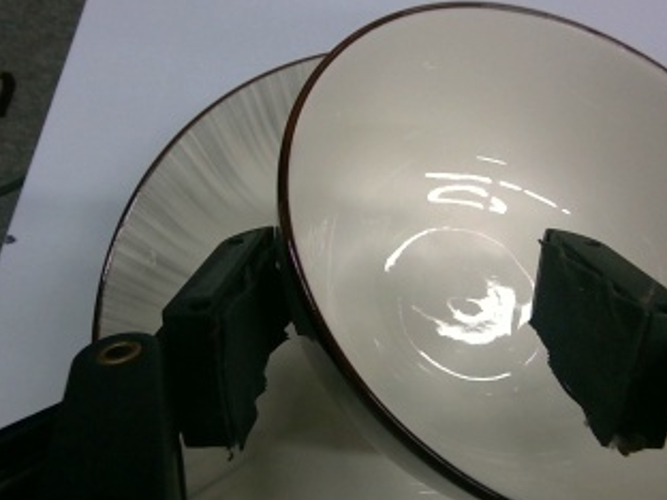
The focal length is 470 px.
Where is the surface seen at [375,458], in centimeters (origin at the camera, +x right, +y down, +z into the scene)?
(1.1, 5.4, 12.0)

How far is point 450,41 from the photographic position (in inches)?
4.39

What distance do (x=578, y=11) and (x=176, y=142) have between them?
0.229 metres

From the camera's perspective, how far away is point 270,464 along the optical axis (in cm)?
11.6

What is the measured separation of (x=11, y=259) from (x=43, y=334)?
0.025m

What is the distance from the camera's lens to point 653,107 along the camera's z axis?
0.115 m

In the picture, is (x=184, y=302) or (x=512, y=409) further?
(x=512, y=409)

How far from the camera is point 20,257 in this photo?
139mm

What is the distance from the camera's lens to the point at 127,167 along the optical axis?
6.17 inches

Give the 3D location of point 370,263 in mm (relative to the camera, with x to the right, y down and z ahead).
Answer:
(12, 4, 141)

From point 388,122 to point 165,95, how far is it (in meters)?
0.093

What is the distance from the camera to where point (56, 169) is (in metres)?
0.153

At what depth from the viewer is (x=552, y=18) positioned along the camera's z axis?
4.38 inches

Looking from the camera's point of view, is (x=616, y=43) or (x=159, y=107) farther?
(x=159, y=107)

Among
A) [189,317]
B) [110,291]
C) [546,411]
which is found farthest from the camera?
[546,411]

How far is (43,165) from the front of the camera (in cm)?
15.3

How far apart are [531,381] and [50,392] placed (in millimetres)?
133

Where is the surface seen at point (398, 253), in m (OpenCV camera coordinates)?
(0.021, 0.001, 0.144)

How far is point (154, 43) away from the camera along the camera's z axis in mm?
182

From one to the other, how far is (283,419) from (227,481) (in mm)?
19

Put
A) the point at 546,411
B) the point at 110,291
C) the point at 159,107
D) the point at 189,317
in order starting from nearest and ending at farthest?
the point at 189,317, the point at 110,291, the point at 546,411, the point at 159,107

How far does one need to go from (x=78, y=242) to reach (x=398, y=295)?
0.097 metres
